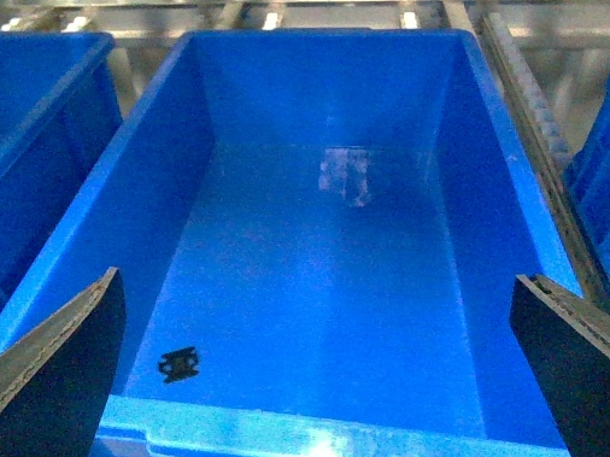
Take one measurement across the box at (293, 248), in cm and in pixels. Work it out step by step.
Real size ≈ 36.1 cm
Endpoints: (44, 248), (563, 248)
Size in the image = 563 − 44 = 519 px
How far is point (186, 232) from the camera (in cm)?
59.5
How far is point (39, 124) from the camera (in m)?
0.464
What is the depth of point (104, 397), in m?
0.092
